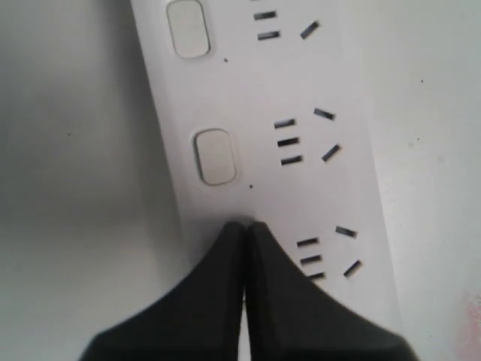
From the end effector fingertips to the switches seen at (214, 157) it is 3.7 cm.
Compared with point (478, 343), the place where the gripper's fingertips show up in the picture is higher.
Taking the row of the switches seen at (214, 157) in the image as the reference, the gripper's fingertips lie below it.
